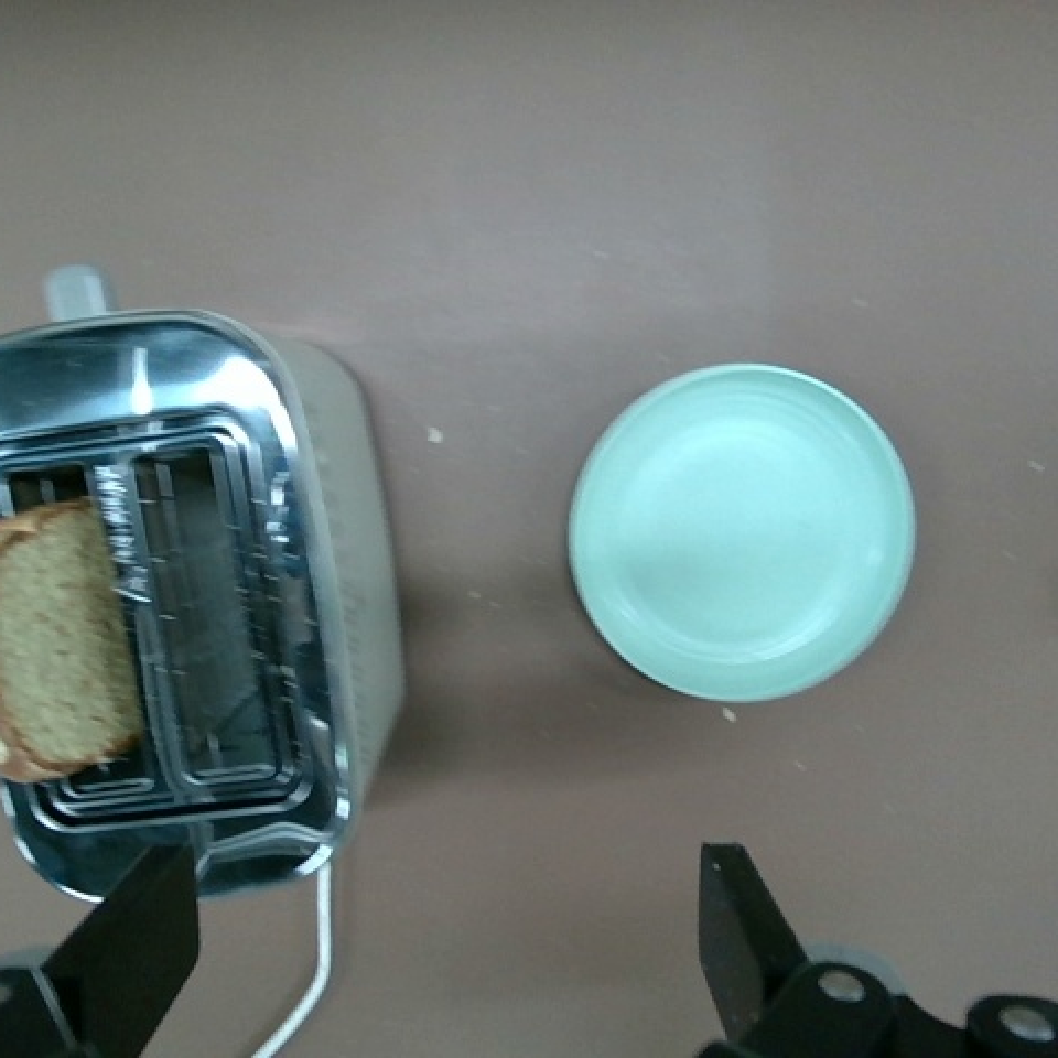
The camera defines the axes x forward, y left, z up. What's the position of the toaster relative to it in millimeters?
[362, 72, -7]
